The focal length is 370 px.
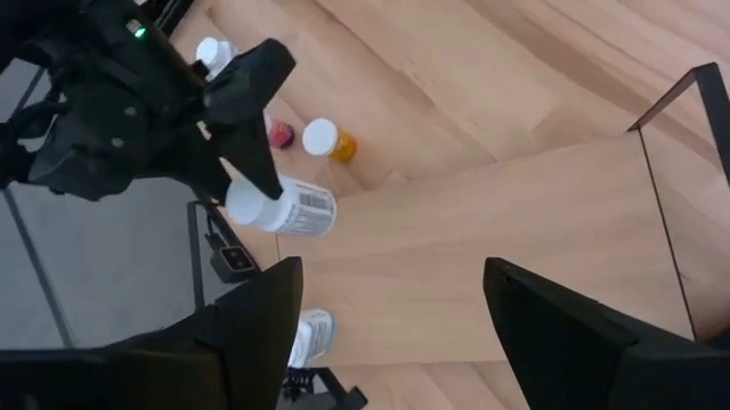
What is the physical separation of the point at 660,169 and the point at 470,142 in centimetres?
18.5

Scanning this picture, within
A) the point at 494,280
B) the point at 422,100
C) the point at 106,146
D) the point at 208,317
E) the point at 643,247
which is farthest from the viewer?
the point at 422,100

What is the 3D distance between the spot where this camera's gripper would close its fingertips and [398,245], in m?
0.30

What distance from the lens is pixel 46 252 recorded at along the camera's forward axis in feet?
7.35

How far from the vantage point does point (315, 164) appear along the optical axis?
0.52m

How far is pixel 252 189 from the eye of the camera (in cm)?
28.8

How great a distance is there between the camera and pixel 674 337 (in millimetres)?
62

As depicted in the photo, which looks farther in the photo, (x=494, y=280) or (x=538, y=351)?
(x=494, y=280)

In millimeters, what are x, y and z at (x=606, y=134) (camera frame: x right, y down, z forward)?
(252, -76, 378)

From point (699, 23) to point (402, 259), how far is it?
1.216 ft

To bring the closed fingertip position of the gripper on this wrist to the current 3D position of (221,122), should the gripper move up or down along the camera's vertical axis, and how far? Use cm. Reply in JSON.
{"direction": "up", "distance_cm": 6.7}

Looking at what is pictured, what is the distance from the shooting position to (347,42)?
0.51m

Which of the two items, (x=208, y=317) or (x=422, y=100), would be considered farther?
(x=422, y=100)

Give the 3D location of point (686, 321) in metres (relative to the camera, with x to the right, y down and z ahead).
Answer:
(0.269, 0.095, 0.305)

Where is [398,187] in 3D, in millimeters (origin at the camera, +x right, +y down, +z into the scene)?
(41, -23, 417)

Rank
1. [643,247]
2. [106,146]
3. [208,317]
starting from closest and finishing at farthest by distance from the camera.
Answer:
[208,317], [106,146], [643,247]

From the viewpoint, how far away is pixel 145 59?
0.690 ft

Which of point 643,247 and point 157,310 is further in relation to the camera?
point 157,310

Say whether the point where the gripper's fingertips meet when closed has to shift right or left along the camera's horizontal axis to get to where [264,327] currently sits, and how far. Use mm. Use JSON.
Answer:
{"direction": "left", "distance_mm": 30}

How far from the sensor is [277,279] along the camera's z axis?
87 millimetres

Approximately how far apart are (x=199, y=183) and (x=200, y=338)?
24.6 cm

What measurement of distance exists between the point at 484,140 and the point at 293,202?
9.62 inches

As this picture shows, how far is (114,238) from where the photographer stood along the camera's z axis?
198.4cm

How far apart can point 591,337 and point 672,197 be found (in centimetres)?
38.9

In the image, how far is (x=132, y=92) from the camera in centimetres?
20.7

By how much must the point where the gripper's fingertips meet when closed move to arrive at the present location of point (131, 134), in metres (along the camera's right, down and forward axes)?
(-0.133, -0.057, 0.085)

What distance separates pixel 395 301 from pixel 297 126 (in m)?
0.28
